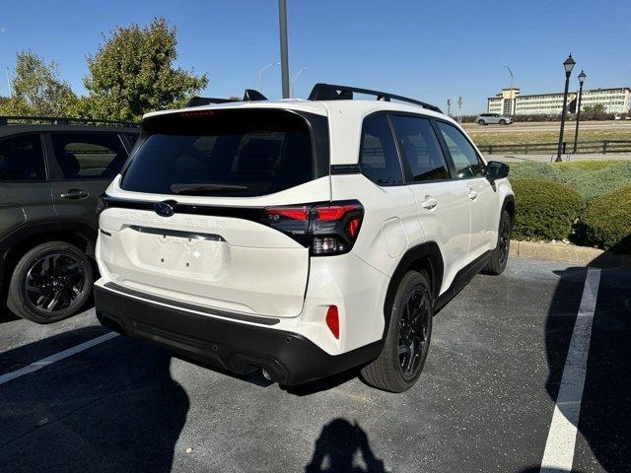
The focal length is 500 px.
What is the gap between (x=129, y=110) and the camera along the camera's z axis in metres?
20.0

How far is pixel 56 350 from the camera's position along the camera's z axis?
397cm

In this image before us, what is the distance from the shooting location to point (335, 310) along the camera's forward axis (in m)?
2.37

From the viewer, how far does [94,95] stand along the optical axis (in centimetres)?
2045

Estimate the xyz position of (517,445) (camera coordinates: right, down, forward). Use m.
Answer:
(1.09, 1.13, 2.68)

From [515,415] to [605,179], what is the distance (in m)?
7.23

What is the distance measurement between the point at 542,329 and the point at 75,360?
151 inches

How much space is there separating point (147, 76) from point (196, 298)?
1935cm

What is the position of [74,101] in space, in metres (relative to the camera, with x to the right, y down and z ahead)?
(-11.04, -6.21, 22.69)

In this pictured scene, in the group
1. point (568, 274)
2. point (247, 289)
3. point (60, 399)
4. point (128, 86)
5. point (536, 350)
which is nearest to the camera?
point (247, 289)

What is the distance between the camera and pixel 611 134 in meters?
37.2

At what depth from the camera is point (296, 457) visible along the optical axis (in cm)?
261

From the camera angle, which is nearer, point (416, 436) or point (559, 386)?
point (416, 436)

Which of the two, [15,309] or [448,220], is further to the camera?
[15,309]

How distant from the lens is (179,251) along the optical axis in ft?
8.67

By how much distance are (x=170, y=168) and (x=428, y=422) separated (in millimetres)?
2125

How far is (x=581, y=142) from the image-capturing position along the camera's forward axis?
26.7 metres

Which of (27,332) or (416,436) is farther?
(27,332)

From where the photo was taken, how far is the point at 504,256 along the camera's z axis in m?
5.90

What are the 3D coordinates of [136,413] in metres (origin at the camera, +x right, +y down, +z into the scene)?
(-1.09, 1.08, 3.03)

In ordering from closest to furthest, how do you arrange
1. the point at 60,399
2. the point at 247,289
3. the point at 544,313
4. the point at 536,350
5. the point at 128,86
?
the point at 247,289 < the point at 60,399 < the point at 536,350 < the point at 544,313 < the point at 128,86

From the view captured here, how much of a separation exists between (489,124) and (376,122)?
6333 cm

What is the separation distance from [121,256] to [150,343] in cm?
55
